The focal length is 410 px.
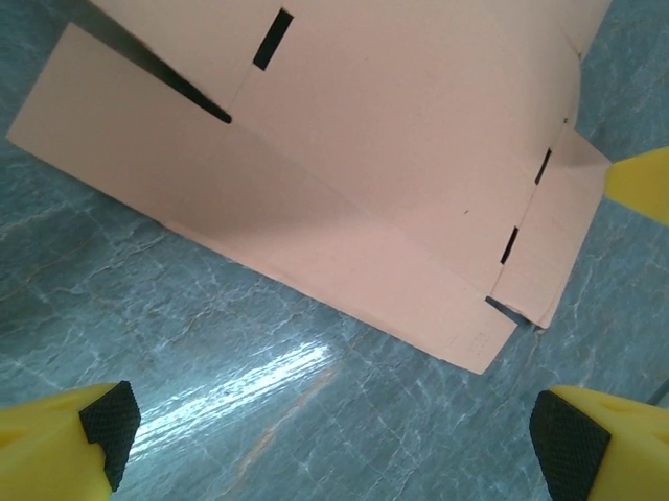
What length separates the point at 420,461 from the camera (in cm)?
20.9

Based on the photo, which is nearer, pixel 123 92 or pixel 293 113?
pixel 123 92

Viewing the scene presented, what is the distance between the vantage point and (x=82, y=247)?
0.12 meters

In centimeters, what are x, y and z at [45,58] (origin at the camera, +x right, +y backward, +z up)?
(-7.5, -10.8, 5.1)

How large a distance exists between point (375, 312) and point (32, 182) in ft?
0.43

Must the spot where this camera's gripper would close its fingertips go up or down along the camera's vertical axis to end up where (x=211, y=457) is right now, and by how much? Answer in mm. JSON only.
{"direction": "down", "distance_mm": 39}

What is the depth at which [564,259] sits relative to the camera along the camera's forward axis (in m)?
0.23

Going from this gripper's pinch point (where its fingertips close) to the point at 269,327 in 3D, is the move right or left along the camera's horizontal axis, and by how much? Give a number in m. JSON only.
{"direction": "left", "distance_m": 0.024}

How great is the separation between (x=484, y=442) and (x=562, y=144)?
0.17 meters

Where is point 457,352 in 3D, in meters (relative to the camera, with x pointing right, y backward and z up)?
(0.066, -0.212, -0.052)

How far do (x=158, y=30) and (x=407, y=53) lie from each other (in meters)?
0.09

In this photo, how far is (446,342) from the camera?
0.21 meters

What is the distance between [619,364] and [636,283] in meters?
0.07

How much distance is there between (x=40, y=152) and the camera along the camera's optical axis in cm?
10.9

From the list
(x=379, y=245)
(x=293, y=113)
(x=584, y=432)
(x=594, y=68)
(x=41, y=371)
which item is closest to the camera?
(x=584, y=432)

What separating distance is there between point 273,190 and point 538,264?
0.519ft

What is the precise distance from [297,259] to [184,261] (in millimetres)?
41

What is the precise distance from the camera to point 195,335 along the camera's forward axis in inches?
5.45

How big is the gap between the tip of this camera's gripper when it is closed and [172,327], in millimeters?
67

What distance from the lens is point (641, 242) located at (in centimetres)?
32.9

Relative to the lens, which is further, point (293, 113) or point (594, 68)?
point (594, 68)

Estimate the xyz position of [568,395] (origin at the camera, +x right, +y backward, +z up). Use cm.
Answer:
(4.8, -8.3, -2.9)

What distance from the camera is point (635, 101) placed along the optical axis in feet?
0.98

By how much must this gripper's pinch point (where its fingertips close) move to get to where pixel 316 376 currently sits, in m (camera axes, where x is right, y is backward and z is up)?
(-0.007, -0.074, -0.016)

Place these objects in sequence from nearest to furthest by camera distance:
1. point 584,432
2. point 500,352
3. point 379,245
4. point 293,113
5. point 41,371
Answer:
point 584,432, point 41,371, point 293,113, point 379,245, point 500,352

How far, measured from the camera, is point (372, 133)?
0.16 m

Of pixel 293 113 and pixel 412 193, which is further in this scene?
pixel 412 193
